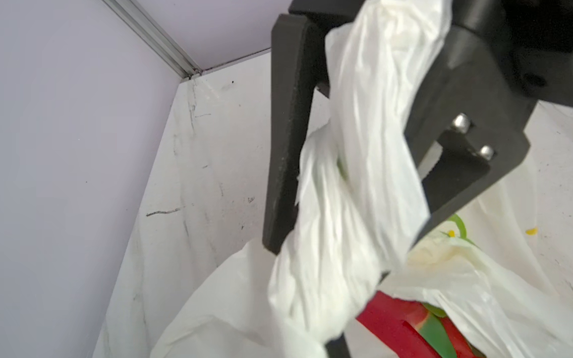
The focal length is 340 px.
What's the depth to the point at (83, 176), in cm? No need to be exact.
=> Roughly 55 cm from the viewpoint.
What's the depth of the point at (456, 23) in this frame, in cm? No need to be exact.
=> 7 cm, roughly.
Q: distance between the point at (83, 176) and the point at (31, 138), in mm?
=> That's roughly 82 mm.
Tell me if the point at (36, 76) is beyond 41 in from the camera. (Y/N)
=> N
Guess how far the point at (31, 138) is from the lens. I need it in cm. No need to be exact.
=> 49 cm, roughly.
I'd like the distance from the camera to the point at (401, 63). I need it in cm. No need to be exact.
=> Depth: 7 cm.
